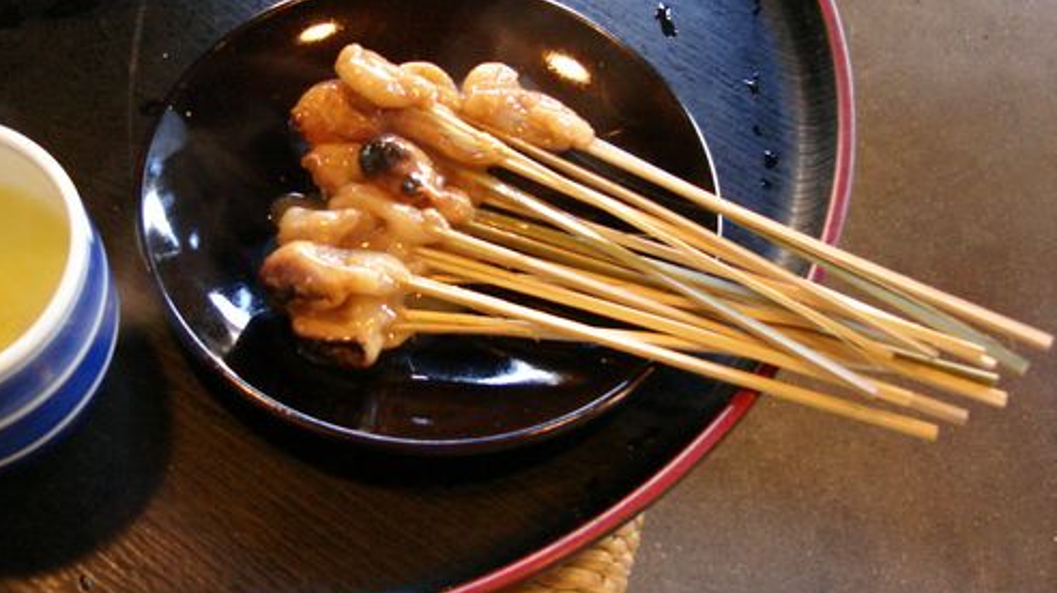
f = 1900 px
### The wooden skewer at column 673, row 329 from the surface at column 102, row 478, distance, in centimetres? Leave out the unit.
13.8

### How far from the camera would you say the bamboo skewer at column 626, row 267 is, in centimetres? Leave out the unit.
45.4

### The surface at column 52, row 334 is how far from the camera, in centimetres? Leave out the unit.
40.6

